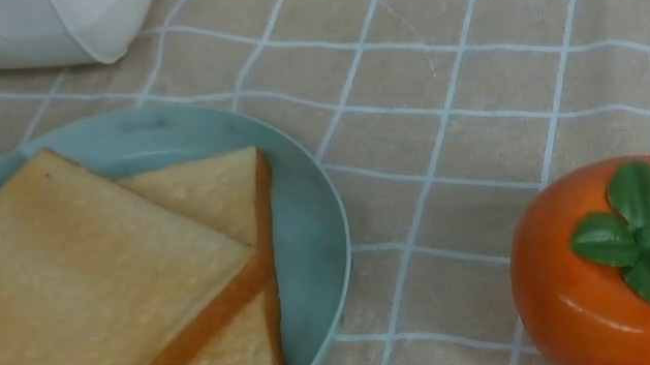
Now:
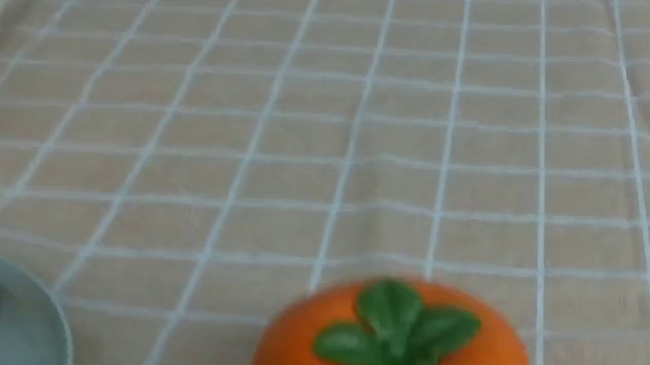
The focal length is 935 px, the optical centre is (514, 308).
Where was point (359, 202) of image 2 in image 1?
[588, 40]
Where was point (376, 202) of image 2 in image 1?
[606, 40]
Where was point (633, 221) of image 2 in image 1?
out of view
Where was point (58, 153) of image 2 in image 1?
out of view
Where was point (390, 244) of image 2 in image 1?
[625, 92]
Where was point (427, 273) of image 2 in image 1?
out of view
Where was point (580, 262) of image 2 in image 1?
out of view
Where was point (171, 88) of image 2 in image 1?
out of view
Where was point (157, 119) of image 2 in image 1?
out of view
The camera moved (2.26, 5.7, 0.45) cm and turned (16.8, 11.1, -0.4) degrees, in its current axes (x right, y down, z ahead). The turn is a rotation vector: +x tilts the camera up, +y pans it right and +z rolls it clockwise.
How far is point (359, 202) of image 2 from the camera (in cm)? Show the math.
Match in image 1: (588, 40)
Lens distortion: small
Without the rotation = (588, 40) rotated by (-16.8, -11.1, 0.4) degrees = (406, 321)
Shift in y = 321 − 202 = 119 px
Pixels from centre = 321 − 308 = 13 px
Depth = (focal length × move down − pixels from centre × move ahead) / shift = (935 × 5.7 − 13 × 0.45) / 119 = (5329.5 − 5.85) / 119 = 5323.65 / 119 = 44.7 cm
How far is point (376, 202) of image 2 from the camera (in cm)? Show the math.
Match in image 1: (606, 40)
Lens distortion: small
Without the rotation = (606, 40) rotated by (-16.8, -11.1, 0.4) degrees = (424, 322)
Shift in y = 322 − 202 = 120 px
Pixels from centre = 322 − 308 = 14 px
Depth = (focal length × move down − pixels from centre × move ahead) / shift = (935 × 5.7 − 14 × 0.45) / 120 = (5329.5 − 6.3) / 120 = 5323.2 / 120 = 44.4 cm
